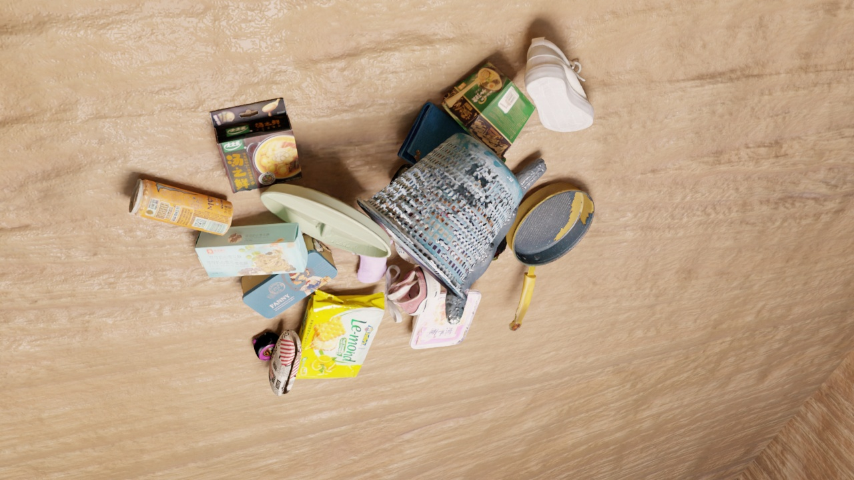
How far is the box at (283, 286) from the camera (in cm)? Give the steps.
Edges: (247, 305), (330, 250)
True size ≈ 18.4 cm
Apparent size = √((330 − 247)² + (305 − 250)²) = 100 px
Focal length ≈ 610 px
Depth = focal length × true size ÷ apparent size = 610 × 18.4 ÷ 100 = 112.2 cm
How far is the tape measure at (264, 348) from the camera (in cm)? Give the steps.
Edges: (266, 331), (266, 360)
True size ≈ 6.0 cm
Apparent size = 360 − 331 = 29 px
Depth = focal length × true size ÷ apparent size = 610 × 6.0 ÷ 29 = 126.2 cm
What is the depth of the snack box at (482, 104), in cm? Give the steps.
Edges: (458, 81), (518, 135)
True size ≈ 13.1 cm
Apparent size = √((518 − 458)² + (135 − 81)²) = 81 px
Depth = focal length × true size ÷ apparent size = 610 × 13.1 ÷ 81 = 98.7 cm
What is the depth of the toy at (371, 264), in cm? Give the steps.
Edges: (390, 240), (358, 280)
True size ≈ 10.0 cm
Apparent size = √((390 − 358)² + (280 − 240)²) = 51 px
Depth = focal length × true size ÷ apparent size = 610 × 10.0 ÷ 51 = 119.6 cm
